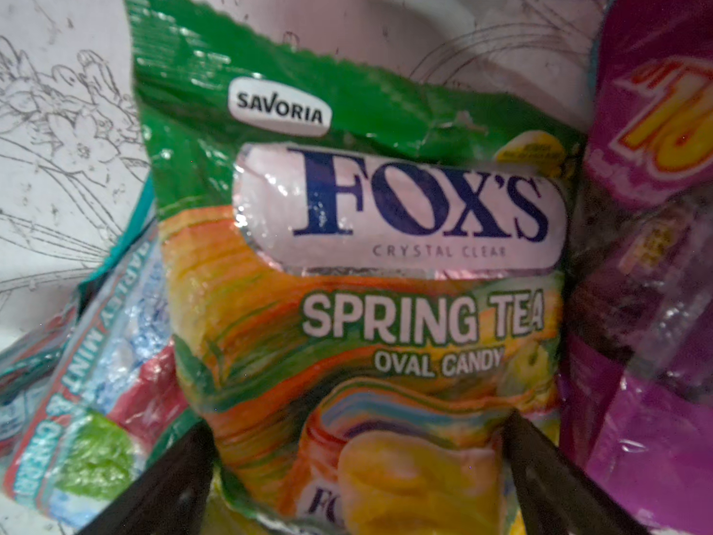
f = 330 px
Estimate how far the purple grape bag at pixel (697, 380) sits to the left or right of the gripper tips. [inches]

right by 3.3

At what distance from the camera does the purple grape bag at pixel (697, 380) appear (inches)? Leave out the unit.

3.2

